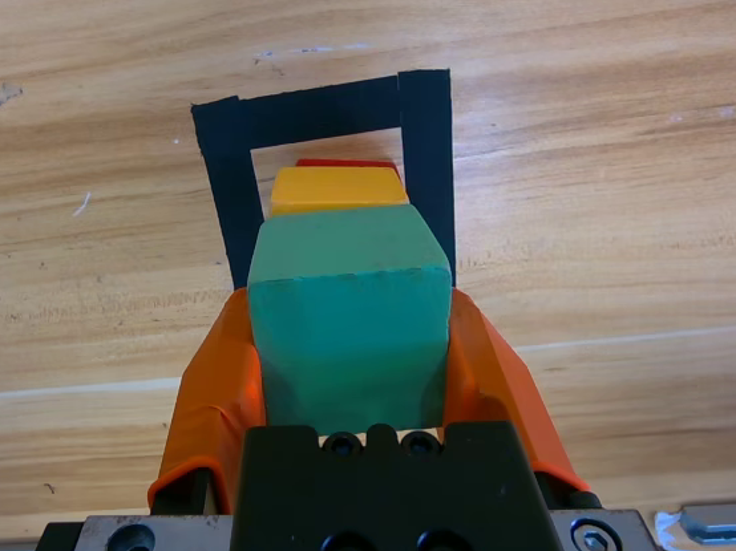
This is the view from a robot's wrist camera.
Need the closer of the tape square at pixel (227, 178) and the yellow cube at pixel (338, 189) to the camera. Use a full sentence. Of the tape square at pixel (227, 178) and the yellow cube at pixel (338, 189), the one in front from the camera's view is the yellow cube.
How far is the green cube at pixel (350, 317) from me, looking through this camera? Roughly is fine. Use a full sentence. The picture puts the green cube at pixel (350, 317) at a depth of 11 cm.
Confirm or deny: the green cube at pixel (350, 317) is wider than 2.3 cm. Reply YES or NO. YES
